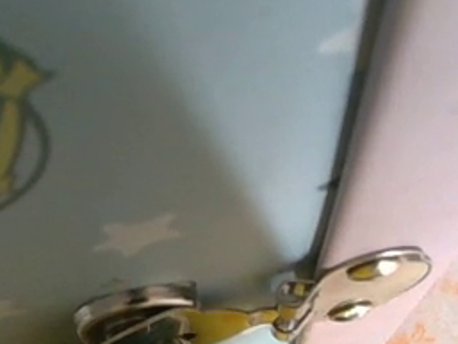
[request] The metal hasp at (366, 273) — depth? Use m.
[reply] 0.075m
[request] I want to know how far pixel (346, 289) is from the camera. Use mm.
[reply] 77mm
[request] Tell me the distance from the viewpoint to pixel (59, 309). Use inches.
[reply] 2.9in
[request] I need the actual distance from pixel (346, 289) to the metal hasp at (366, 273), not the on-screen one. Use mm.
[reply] 3mm
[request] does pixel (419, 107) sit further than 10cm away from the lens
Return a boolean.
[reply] false
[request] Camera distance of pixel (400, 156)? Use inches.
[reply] 2.3in
